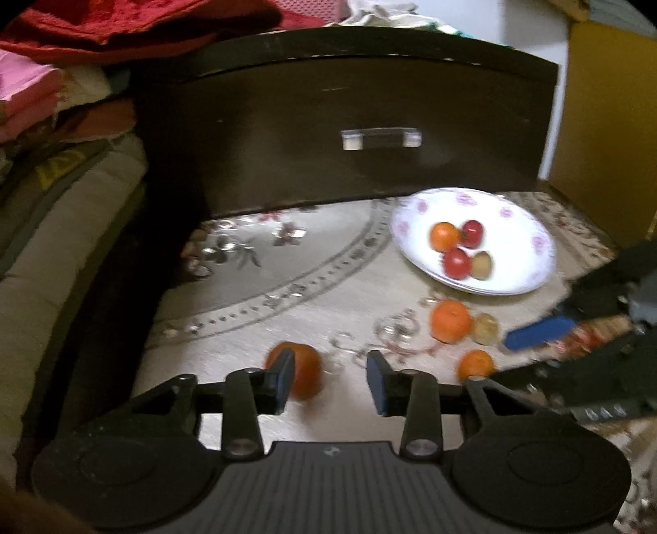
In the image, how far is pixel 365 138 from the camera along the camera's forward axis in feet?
1.02

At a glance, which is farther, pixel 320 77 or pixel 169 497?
pixel 320 77

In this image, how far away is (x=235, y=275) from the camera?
1.013 feet

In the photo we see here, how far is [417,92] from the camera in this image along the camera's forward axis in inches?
11.50

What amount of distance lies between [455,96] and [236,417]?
0.39 m

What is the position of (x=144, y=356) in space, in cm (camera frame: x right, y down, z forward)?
(-16.7, 6.5, 23.3)

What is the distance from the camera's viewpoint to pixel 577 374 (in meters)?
0.11

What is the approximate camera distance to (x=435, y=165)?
36.1 centimetres

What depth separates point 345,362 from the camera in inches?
9.06

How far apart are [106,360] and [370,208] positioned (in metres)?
0.33

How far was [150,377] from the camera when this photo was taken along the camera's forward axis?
0.22 m

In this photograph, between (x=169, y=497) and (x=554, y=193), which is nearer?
(x=169, y=497)

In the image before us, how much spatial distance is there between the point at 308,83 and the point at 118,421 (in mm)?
333

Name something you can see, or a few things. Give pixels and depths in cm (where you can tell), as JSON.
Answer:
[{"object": "clear handle", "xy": [381, 139]}, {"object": "dark reddish tomato", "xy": [304, 371], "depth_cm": 19.1}]

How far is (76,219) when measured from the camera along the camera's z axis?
0.592 ft

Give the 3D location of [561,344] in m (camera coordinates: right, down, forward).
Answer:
(0.202, 0.053, 0.208)

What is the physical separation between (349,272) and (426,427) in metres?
0.24

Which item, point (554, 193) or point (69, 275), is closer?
point (69, 275)
